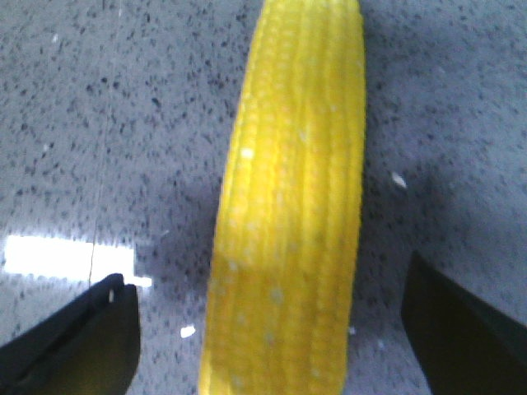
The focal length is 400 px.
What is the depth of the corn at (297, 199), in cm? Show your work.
Physical size ≈ 4.7 cm
Edge pixels: (222, 192), (360, 205)
Size in pixels = √((360 - 222)² + (205 - 192)²) = 139 px
Depth = focal length · physical size / size in pixels = 400 · 4.7 / 139 = 13.5 cm
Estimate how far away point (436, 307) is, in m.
0.096
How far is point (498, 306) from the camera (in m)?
0.178
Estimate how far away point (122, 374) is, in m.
0.105
